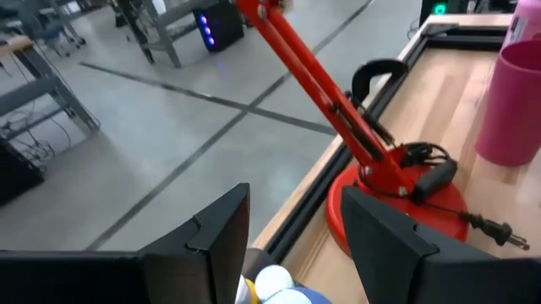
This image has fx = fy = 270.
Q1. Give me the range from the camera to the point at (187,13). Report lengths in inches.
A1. 115.0 in

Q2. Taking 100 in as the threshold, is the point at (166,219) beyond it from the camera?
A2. no

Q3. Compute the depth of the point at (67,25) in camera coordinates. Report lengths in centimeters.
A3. 441.9 cm

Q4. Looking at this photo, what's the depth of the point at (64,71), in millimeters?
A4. 3906 mm

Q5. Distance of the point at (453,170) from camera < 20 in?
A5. yes

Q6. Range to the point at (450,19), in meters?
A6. 0.629 m

